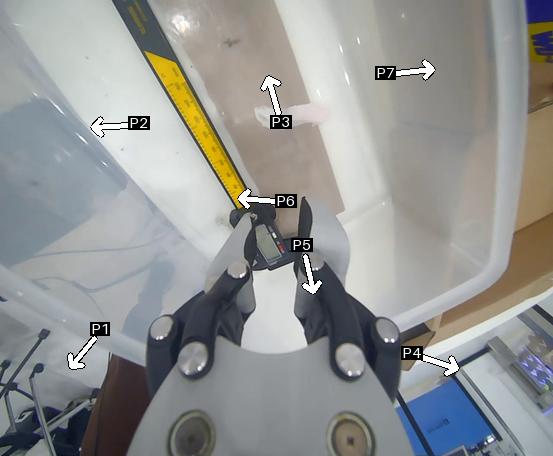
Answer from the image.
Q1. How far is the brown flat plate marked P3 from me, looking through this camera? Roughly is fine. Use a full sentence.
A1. The distance between the lens and the brown flat plate marked P3 is 0.13 m.

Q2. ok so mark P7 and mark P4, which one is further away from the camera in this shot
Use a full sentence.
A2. Out of mark P7 and mark P4, the one further from the camera is mark P4.

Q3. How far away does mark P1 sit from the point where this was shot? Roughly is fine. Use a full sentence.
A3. Along the camera's viewing axis, mark P1 is 1.29 m out.

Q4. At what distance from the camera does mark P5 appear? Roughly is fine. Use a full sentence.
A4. Looking through the camera, mark P5 is about 0.08 m away.

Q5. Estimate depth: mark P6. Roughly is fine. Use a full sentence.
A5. In this image, the depth of mark P6 is roughly 0.15 m.

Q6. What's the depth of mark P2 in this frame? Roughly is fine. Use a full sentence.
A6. Mark P2 lies at roughly 0.12 m from the camera.

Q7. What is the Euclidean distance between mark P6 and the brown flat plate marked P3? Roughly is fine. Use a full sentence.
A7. The Euclidean distance from mark P6 to the brown flat plate marked P3 measures 0.08 m.

